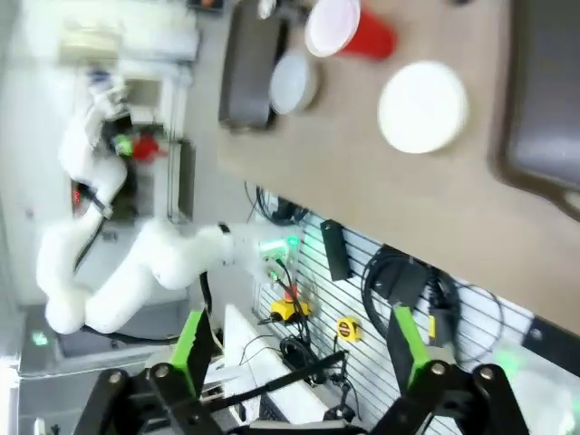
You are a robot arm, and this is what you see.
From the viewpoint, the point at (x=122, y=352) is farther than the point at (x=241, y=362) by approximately 2.03 metres.
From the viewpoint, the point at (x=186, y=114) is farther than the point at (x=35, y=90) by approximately 1.37 metres.
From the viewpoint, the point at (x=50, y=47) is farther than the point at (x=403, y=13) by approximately 2.10 metres.
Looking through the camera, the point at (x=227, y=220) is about 3.14 metres away.
